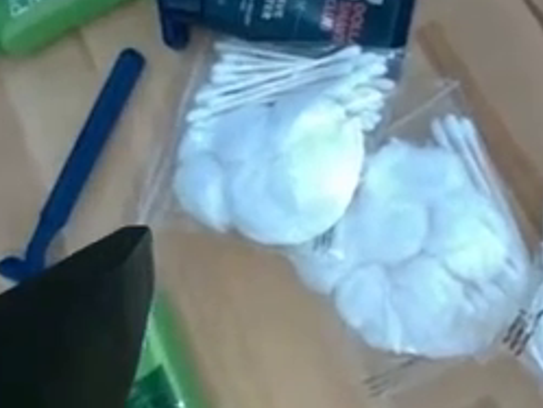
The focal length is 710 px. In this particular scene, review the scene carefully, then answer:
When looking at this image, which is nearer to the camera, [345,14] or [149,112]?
[345,14]

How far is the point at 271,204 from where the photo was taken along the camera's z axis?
0.264 metres

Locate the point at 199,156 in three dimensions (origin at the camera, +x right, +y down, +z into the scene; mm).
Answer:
(-28, -20, 287)

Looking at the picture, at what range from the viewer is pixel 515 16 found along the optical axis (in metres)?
0.272

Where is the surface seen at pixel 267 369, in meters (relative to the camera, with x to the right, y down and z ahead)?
(-0.001, 0.064, 0.285)

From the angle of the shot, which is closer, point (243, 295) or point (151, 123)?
point (243, 295)

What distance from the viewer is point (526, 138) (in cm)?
26.4

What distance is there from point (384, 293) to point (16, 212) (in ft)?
0.591

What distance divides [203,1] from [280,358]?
5.81 inches

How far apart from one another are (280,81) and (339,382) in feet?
0.391

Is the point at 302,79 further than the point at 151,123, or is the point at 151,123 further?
the point at 151,123

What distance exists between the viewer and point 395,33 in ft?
0.925

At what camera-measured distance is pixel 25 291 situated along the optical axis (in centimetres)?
8.5

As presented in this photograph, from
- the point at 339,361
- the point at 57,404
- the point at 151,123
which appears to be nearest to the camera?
the point at 57,404

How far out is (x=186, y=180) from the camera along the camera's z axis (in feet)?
0.947

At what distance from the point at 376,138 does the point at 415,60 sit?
41mm

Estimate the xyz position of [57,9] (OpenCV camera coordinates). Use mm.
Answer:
(-96, -88, 321)

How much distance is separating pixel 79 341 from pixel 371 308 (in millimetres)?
183

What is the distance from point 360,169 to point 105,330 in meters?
0.184

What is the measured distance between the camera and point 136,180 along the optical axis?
31.7 cm

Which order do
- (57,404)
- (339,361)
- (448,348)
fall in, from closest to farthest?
(57,404)
(448,348)
(339,361)

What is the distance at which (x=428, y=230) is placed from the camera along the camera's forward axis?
248 millimetres

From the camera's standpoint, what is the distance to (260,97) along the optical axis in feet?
0.936
